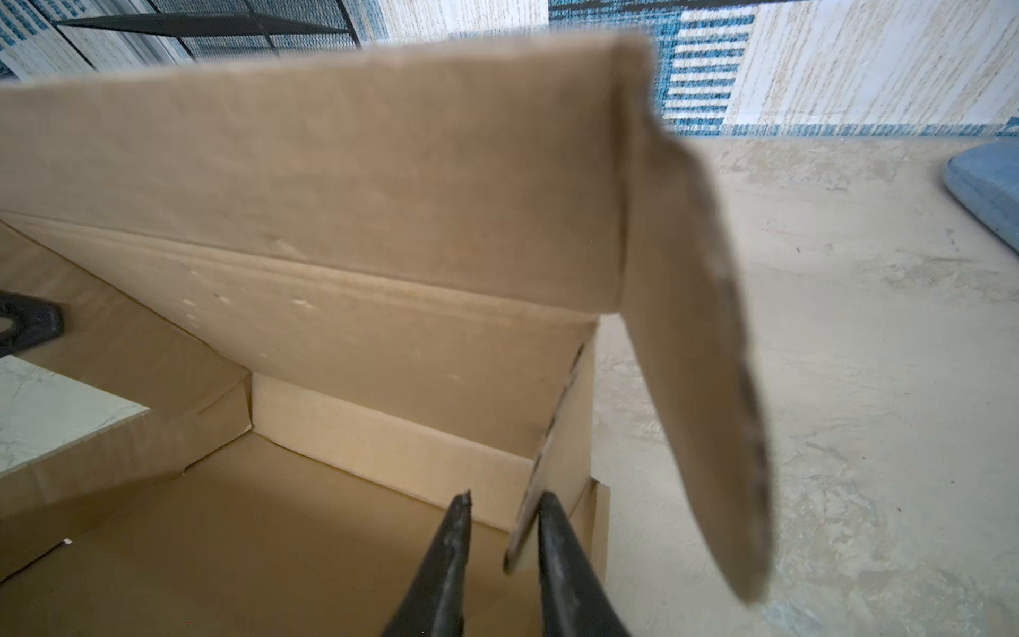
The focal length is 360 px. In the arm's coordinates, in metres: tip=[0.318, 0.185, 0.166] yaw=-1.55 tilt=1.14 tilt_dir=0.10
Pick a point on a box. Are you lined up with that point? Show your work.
Box: pixel (386, 165)
Going straight down, the gripper lands at: (543, 573)
Gap right in the picture ≈ -0.006 m
Gap up in the picture ≈ 0.036 m
Picture right, in the arm's axes = (cos(yaw), sin(yaw)) = (cos(-1.55), sin(-1.55)) = (0.021, -1.000)
Picture up, in the arm's axes = (-sin(yaw), cos(yaw)) = (1.000, 0.021)
Move = gap right × picture right + gap up × picture up = -0.006 × (0.021, -1.000) + 0.036 × (1.000, 0.021) = (0.036, 0.007) m
New position = tip + move = (0.318, 0.185) + (0.036, 0.007) = (0.354, 0.192) m
Length of the move = √(0.036² + 0.007²) = 0.037 m
Lined up (within 0.02 m)? 0.037 ≥ 0.02, so no
